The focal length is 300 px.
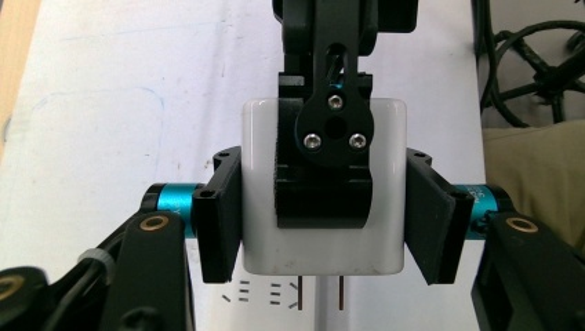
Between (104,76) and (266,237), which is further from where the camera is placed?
(104,76)

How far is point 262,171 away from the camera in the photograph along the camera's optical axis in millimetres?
87

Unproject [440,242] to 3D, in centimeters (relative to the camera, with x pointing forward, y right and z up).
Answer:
(7.3, 3.6, -1.9)

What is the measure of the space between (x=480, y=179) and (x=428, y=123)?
0.205ft

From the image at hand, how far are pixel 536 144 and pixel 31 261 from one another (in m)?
0.577

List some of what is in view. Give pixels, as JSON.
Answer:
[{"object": "metal prongs", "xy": [342, 294]}]

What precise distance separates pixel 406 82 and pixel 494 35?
32.00 inches

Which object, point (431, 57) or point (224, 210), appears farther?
point (431, 57)

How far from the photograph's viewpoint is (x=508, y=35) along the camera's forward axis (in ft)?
2.703

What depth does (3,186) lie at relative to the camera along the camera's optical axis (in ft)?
1.095

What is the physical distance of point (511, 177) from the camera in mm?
349

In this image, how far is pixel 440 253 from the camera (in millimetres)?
74

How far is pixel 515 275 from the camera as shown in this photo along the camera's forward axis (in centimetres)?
5.5

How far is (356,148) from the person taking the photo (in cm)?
7.6

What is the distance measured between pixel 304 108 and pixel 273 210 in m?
0.031

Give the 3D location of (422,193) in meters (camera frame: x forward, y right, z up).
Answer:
(0.083, 0.036, -0.008)

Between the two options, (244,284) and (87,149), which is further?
(87,149)

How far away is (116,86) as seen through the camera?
1.090 ft
